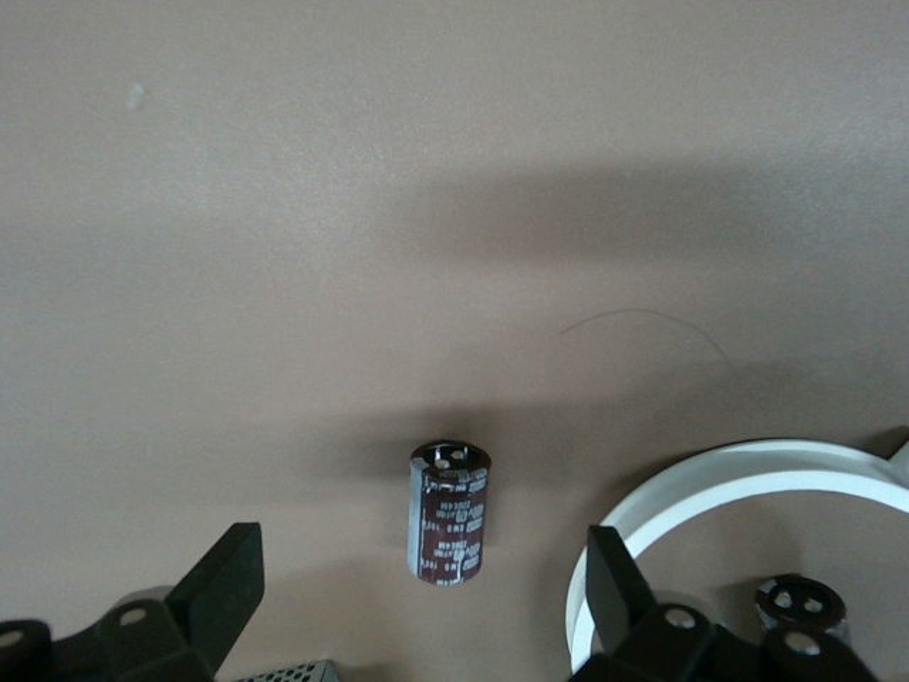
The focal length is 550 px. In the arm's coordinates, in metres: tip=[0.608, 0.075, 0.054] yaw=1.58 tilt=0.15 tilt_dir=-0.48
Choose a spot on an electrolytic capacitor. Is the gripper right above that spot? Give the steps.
Electrolytic capacitor: pixel (448, 515)
Where the gripper would land: (436, 502)
Gap right in the picture ≈ 0.004 m
Gap up in the picture ≈ -0.005 m
Picture right, in the arm's axes = (cos(yaw), sin(yaw)) = (cos(1.58), sin(1.58)) = (-0.009, 1.000)
Picture up, in the arm's axes = (-sin(yaw), cos(yaw)) = (-1.000, -0.009)
Move = gap right * picture right + gap up * picture up = 0.004 * (-0.009, 1.000) + (-0.005) * (-1.000, -0.009) = (0.005, 0.004) m
New position = tip + move = (0.608, 0.075) + (0.005, 0.004) = (0.613, 0.079) m
Length of the move = sqrt(0.005^2 + 0.004^2) = 0.006 m
Lined up (within 0.02 m)? 0.006 < 0.02, so yes
